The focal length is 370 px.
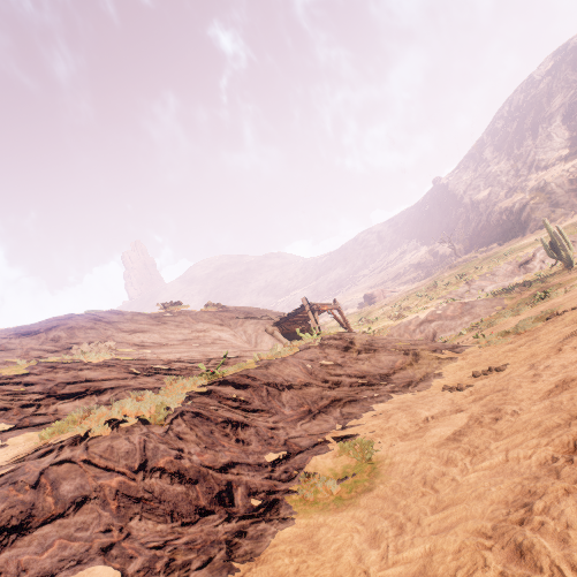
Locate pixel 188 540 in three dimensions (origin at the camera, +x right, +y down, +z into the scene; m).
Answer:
(-1.05, 2.66, 3.77)

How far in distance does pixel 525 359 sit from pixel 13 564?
8497mm

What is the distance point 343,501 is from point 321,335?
766 centimetres

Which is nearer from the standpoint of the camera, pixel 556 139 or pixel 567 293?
pixel 567 293

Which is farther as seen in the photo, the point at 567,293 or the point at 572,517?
the point at 567,293

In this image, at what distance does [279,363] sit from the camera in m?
8.60

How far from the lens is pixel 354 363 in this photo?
9516 millimetres

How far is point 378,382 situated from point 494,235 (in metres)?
66.0

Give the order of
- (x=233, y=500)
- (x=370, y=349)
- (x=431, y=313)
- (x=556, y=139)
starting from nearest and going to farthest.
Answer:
(x=233, y=500), (x=370, y=349), (x=431, y=313), (x=556, y=139)

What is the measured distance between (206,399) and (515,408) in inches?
192

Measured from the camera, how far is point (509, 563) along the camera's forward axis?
2172 millimetres

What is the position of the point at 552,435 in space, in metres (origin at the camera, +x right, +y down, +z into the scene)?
(2.66, 1.49, 3.53)

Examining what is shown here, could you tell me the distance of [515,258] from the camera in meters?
35.3

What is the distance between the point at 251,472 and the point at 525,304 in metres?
19.9

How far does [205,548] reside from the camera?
3648mm

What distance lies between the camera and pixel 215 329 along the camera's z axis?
660 inches

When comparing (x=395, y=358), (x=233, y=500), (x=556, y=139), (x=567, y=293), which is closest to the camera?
(x=233, y=500)

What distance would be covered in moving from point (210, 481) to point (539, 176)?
3089 inches

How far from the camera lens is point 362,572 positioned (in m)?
2.80

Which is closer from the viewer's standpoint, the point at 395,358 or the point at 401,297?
the point at 395,358

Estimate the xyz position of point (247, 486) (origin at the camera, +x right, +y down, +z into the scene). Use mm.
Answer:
(-528, 2580, 4657)

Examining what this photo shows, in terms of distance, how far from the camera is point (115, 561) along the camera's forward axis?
3435mm

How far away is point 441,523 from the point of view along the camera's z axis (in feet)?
9.81
